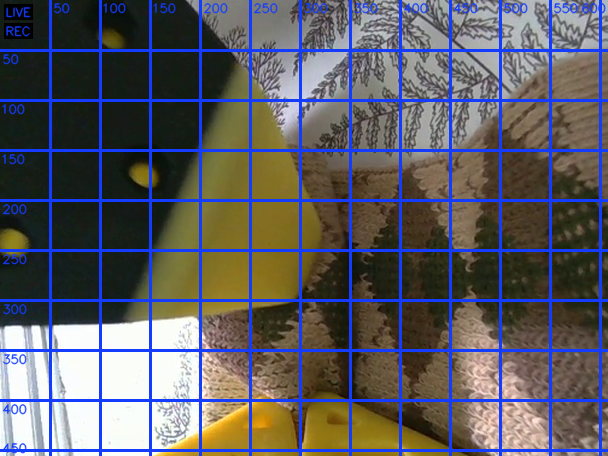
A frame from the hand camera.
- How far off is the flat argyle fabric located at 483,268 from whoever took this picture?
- 6.7 cm
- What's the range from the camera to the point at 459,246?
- 7.3 cm
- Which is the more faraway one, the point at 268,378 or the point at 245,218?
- the point at 268,378
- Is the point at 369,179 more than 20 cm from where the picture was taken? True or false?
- false
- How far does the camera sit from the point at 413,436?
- 7.2 cm
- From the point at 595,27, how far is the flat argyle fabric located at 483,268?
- 4.8 cm
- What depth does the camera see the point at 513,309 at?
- 6.2 cm
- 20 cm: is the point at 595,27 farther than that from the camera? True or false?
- false
